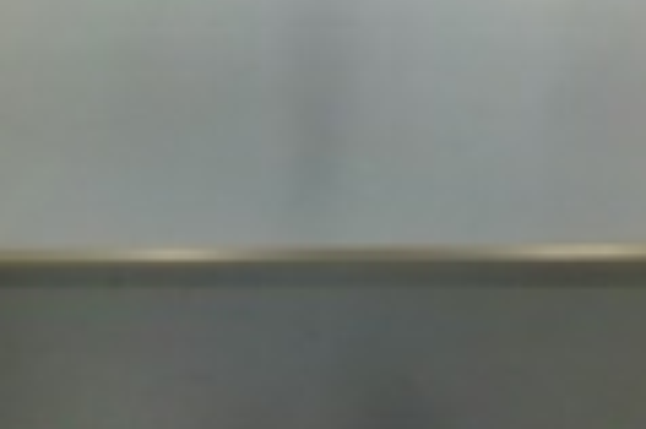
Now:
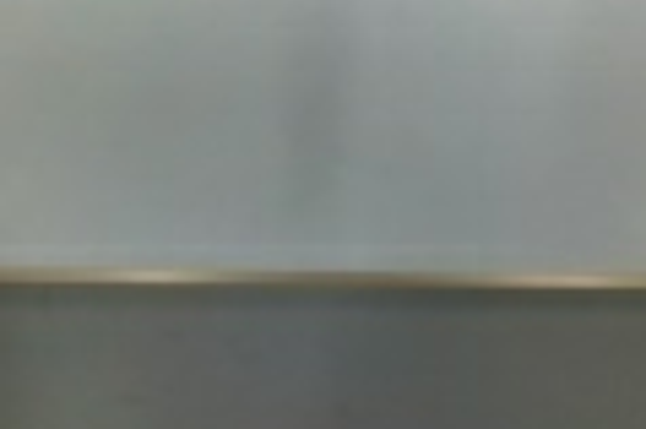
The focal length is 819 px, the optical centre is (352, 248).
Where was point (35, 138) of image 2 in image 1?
[110, 119]
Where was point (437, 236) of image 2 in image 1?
[504, 209]
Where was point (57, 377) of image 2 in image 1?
[126, 356]
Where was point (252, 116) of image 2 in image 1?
[322, 93]
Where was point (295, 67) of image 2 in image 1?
[366, 44]
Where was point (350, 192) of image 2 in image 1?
[418, 167]
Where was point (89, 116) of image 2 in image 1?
[163, 97]
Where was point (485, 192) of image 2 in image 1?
[553, 165]
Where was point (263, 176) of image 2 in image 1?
[332, 153]
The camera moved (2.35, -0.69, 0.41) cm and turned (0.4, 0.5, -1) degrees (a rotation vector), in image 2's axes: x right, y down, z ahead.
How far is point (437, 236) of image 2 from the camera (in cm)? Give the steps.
In image 1: (504, 209)
Lens distortion: small
Corrected for the turn = (504, 209) rotated by (-0.4, -0.5, 1) degrees = (497, 217)
Parallax in x = 497 − 437 = 60 px
Pixels from centre = 497 − 352 = 145 px
Depth = (focal length × move right − pixels from centre × move ahead) ÷ parallax = (819 × 2.35 − 145 × 0.41) ÷ 60 = (1924.65 − 59.45) ÷ 60 = 1865.2 ÷ 60 = 31.1 cm
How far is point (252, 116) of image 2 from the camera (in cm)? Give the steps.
In image 1: (322, 93)
Lens distortion: small
Corrected for the turn = (322, 93) rotated by (-0.4, -0.5, 1) degrees = (318, 98)
Parallax in x = 318 − 252 = 66 px
Pixels from centre = 318 − 352 = -34 px
Depth = (focal length × move right − pixels from centre × move ahead) ÷ parallax = (819 × 2.35 − (-34) × 0.41) ÷ 66 = (1924.65 − (-13.94)) ÷ 66 = 1938.59 ÷ 66 = 29.4 cm
